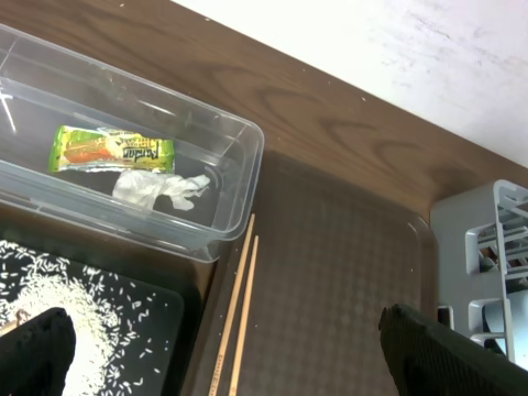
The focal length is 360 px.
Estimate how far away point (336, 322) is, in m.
0.432
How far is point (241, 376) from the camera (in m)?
0.377
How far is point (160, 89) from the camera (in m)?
0.363
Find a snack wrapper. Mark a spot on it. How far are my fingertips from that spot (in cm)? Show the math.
Where the fingertips would meet: at (221, 324), depth ~ 9.5 cm
Snack wrapper: at (106, 149), depth ~ 40.9 cm
Ahead = object depth - fingertip depth = 40.9 - 9.5 = 31.4 cm
Right of the fingertips ~ -13.5 cm
Down from the fingertips ~ -9.0 cm
Straight-line distance = sqrt(ahead**2 + right**2 + down**2) = sqrt(31.4**2 + (-13.5)**2 + (-9.0)**2) = 35.3 cm
